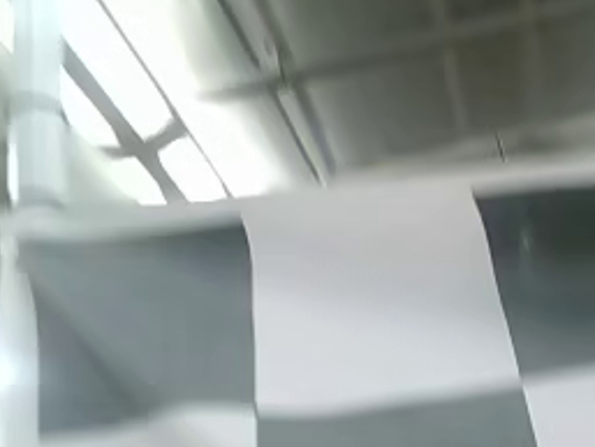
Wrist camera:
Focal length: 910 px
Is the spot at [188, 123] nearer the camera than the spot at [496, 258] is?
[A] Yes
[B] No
[B]

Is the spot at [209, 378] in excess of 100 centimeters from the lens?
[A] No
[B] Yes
[A]

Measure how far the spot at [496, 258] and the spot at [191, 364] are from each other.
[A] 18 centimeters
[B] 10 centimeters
[A]

